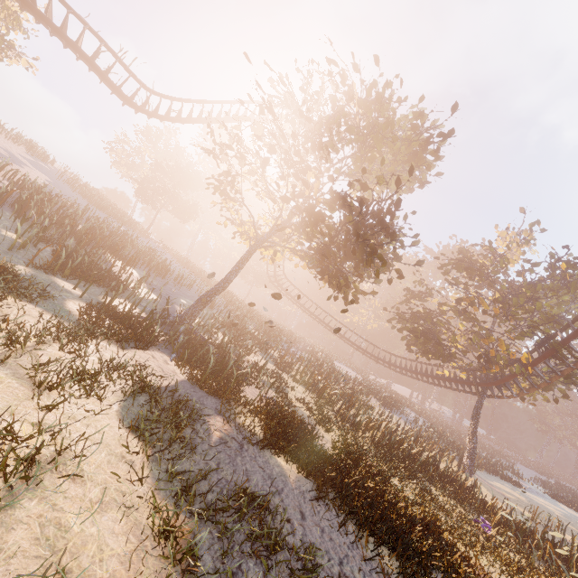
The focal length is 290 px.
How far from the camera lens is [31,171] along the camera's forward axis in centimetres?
2409

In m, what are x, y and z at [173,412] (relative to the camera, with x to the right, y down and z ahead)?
(-2.55, 2.73, 6.40)

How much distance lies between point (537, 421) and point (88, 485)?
98.4 metres

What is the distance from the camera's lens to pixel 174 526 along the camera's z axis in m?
3.79

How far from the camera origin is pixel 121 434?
16.3 feet

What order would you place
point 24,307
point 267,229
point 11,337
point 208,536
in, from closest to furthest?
point 208,536 < point 11,337 < point 24,307 < point 267,229

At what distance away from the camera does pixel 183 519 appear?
3879mm

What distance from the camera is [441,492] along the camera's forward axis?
14367mm

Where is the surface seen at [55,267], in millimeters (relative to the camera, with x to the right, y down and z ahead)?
(-8072, -734, 9992)

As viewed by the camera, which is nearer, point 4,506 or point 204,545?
point 4,506

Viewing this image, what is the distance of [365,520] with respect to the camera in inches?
261

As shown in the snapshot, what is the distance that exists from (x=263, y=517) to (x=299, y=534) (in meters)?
0.77

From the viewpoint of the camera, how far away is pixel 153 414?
6.21 metres

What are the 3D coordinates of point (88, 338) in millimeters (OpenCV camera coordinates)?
(-5237, 1283, 7531)

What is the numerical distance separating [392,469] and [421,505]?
208cm

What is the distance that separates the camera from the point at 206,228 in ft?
212

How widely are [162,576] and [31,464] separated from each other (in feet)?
6.61

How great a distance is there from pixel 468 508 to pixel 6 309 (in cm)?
2069

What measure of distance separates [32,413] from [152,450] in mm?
1922

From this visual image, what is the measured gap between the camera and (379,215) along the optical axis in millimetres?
11188

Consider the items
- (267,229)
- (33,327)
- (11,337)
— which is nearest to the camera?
(11,337)

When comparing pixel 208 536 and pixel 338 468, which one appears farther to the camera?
pixel 338 468

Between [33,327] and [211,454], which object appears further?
[33,327]
